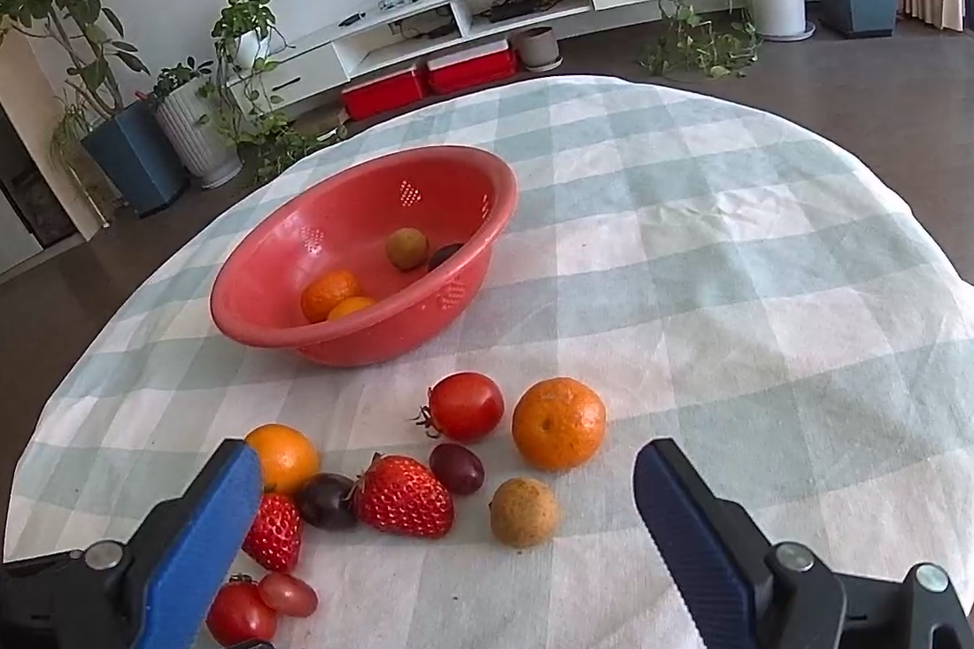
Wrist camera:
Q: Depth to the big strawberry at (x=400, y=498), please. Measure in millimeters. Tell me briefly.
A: Along the camera's viewing axis, the big strawberry at (x=400, y=498) is 201 mm out.
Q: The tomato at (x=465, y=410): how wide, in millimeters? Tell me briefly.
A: The width across the tomato at (x=465, y=410) works out to 33 mm.
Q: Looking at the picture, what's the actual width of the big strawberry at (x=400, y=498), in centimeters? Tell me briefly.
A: The physical width of the big strawberry at (x=400, y=498) comes out to 3.8 cm.
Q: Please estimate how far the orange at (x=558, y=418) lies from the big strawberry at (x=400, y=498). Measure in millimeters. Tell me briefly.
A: The estimated distance from the big strawberry at (x=400, y=498) to the orange at (x=558, y=418) is 68 mm.
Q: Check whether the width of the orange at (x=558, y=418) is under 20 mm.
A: no
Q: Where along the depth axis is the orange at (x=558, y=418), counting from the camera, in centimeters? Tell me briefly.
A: The camera is separated from the orange at (x=558, y=418) by 20.2 cm.
